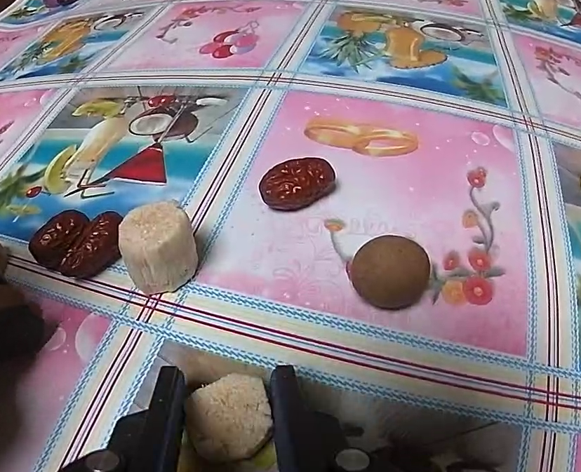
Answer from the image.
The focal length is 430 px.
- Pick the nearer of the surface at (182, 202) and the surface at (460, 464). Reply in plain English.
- It looks like the surface at (460, 464) is nearer.
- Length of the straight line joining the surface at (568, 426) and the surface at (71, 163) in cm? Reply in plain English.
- Approximately 24.1 cm.
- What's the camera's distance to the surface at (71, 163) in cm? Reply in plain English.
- Approximately 20.0 cm.
